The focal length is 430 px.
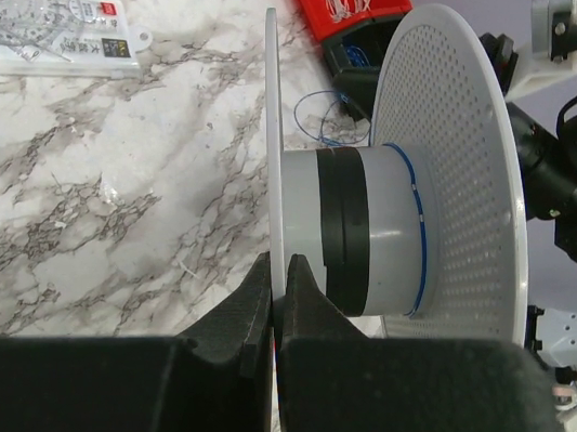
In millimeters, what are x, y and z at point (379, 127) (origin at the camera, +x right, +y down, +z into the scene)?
(50, -48, 229)

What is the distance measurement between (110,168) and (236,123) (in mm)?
156

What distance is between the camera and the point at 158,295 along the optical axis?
15.80 inches

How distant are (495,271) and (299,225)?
0.231ft

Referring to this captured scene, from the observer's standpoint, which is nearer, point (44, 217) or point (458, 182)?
point (458, 182)

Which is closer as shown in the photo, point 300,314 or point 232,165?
point 300,314

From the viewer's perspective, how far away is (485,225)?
0.414 ft

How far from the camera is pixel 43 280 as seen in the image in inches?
13.63

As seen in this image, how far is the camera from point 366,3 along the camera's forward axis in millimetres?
664

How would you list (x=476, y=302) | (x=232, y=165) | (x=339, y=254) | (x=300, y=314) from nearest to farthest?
(x=300, y=314) < (x=476, y=302) < (x=339, y=254) < (x=232, y=165)

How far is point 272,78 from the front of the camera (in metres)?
0.125

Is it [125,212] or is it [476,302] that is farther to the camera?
[125,212]

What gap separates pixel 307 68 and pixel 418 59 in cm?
43.6

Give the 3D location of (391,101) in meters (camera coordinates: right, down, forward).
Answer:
(0.052, -0.058, 0.210)

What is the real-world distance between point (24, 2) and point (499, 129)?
0.420m

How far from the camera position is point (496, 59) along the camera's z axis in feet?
0.909

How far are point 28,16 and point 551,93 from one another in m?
0.736

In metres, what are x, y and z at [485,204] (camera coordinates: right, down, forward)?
(0.060, -0.004, 0.126)

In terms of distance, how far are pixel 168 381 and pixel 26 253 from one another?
365 mm

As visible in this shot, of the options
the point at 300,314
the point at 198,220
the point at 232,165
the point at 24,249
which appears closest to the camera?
the point at 300,314

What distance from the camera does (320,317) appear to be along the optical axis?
8.8 cm

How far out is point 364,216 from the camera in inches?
6.53

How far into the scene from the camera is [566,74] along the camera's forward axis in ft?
0.816
